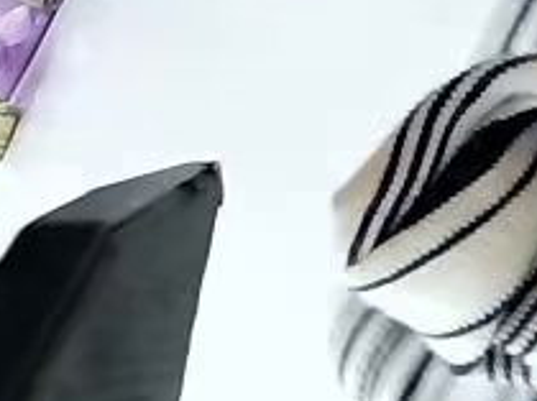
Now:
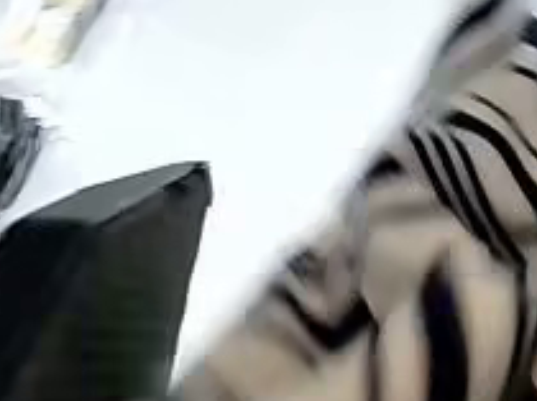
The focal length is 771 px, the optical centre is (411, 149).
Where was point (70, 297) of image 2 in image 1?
on the gripper
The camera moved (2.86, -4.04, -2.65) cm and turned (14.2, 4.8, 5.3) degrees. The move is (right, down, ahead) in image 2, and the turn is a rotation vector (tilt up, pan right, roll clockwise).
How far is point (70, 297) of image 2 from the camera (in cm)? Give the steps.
In image 1: it moves with the camera, so can't triangulate
Depth ≈ 6.6 cm
